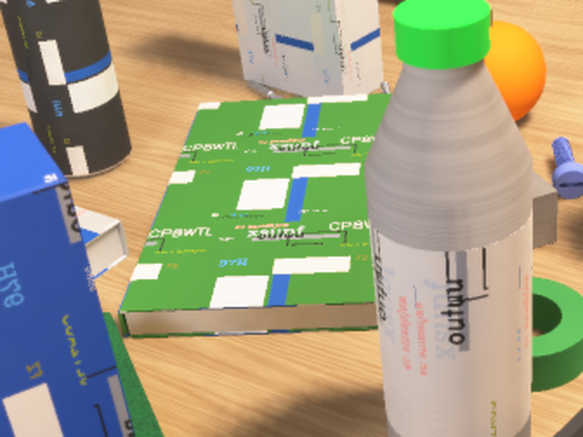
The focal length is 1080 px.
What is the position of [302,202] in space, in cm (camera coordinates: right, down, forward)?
(0.6, -0.8, 56.0)

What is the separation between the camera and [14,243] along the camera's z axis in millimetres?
278

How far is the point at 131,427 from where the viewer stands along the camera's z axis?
1.051ft

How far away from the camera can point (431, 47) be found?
1.066 ft

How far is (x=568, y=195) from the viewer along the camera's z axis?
0.560 metres

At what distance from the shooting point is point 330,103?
0.657 m

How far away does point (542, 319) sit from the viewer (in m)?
0.469

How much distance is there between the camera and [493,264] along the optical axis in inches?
13.84

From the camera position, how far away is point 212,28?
2.720 ft

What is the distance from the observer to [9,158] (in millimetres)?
290

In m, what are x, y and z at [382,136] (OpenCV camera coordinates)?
(0.030, -0.027, 0.351)
